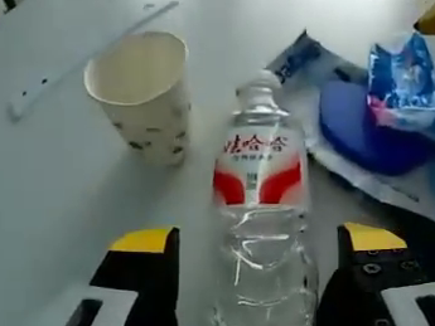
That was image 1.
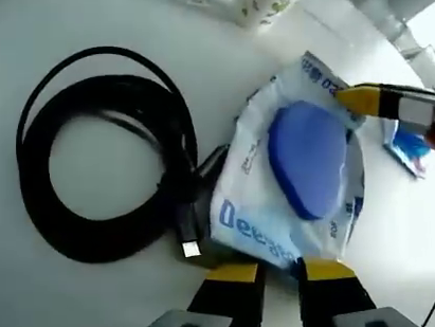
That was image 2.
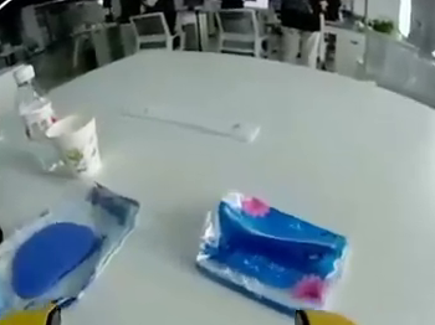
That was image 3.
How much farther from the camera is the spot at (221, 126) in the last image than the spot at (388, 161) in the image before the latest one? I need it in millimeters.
234 millimetres
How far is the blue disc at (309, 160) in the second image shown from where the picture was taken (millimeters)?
roughly 150 millimetres
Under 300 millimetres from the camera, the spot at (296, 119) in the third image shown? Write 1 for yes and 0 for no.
0
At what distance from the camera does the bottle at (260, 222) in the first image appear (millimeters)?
roughly 121 millimetres
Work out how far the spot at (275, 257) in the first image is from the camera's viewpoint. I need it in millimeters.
roughly 117 millimetres
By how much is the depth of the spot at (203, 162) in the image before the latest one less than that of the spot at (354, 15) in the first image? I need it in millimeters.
167 millimetres
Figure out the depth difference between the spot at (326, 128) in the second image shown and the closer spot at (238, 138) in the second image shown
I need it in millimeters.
roughly 43 millimetres
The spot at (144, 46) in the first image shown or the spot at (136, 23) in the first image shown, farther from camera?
the spot at (136, 23) in the first image shown
